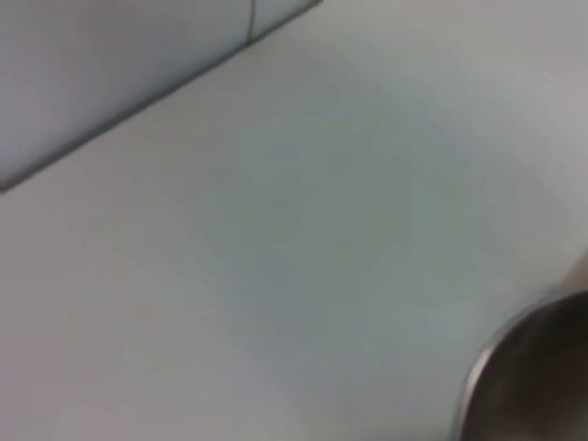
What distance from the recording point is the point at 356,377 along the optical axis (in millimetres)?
285

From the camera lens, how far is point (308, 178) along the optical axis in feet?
1.198

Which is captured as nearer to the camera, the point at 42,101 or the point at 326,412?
the point at 326,412

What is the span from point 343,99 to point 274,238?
0.144 metres

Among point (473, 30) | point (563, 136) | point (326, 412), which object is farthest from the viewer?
point (473, 30)

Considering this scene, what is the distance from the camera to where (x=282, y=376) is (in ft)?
0.919

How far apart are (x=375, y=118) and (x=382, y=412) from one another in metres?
0.220

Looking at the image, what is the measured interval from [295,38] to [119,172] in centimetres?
19.8

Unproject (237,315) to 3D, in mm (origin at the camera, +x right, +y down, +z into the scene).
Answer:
(-27, 49, 296)

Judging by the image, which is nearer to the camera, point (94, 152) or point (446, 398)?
point (446, 398)

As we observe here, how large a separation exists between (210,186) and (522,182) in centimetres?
21.9

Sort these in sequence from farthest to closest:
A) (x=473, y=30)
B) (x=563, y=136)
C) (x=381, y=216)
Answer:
(x=473, y=30)
(x=563, y=136)
(x=381, y=216)

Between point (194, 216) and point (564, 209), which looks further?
point (564, 209)

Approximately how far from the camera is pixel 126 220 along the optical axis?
32.0 cm

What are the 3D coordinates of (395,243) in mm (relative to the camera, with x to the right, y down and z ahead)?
(66, 12, 345)

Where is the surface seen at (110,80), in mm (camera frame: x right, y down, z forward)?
(-111, -89, 353)

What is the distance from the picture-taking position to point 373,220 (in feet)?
1.155

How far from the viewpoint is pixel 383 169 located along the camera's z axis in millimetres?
382

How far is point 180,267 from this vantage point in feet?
1.009

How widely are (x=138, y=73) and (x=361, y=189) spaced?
0.542ft

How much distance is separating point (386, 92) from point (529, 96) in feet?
0.410

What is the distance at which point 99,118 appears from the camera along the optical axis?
363 millimetres

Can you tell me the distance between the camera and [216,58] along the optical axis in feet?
1.409
